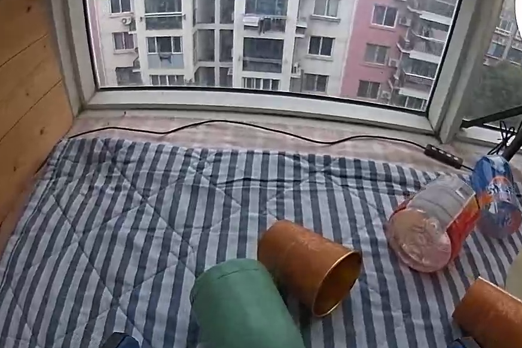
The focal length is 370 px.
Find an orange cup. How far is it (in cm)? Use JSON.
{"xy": [308, 265], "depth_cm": 32.2}
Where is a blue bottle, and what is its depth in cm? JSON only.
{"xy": [495, 197], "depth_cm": 42.8}
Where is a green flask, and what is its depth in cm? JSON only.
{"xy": [247, 337], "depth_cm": 26.4}
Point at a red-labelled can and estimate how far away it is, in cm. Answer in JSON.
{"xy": [433, 223], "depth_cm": 35.4}
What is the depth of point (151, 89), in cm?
61.5
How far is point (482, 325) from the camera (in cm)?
31.6
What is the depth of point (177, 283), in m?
0.359
